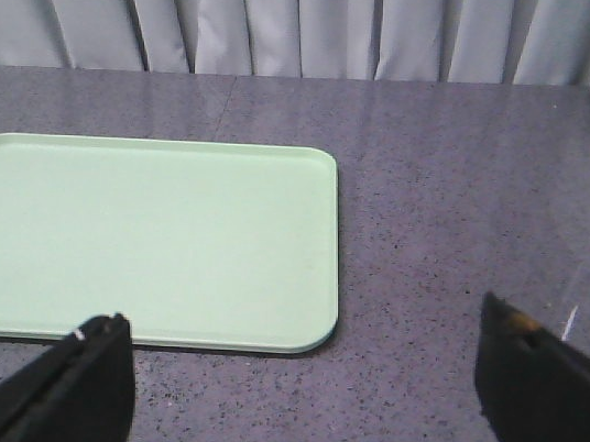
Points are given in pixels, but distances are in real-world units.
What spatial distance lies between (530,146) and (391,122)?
6.07 inches

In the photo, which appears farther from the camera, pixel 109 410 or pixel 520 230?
pixel 520 230

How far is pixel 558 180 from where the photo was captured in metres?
0.547

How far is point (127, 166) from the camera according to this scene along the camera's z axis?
54.2 cm

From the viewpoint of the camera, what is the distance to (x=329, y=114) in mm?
656

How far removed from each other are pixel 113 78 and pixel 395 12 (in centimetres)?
38.1

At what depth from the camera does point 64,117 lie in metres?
0.634

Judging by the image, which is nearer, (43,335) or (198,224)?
(43,335)

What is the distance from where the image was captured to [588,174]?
1.826 ft

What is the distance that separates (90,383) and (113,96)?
64.5 centimetres

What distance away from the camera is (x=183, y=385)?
34.9 centimetres

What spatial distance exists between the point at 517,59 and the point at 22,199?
620 mm

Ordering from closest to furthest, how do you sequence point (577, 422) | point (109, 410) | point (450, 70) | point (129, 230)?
point (577, 422), point (109, 410), point (129, 230), point (450, 70)

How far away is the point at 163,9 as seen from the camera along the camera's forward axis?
0.706 metres

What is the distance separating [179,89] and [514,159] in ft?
1.371

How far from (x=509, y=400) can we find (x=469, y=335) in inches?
11.78

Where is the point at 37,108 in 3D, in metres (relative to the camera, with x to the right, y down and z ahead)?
(-0.309, -0.136, 0.651)

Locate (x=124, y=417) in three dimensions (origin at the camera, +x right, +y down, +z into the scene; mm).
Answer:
(-35, 40, 113)

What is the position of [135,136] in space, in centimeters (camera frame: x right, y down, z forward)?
(-17.7, -9.4, 60.1)

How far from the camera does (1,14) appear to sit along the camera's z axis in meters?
0.718

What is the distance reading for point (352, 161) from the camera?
1.874 feet

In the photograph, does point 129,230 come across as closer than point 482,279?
No

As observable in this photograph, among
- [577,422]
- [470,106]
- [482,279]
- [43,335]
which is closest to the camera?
[577,422]
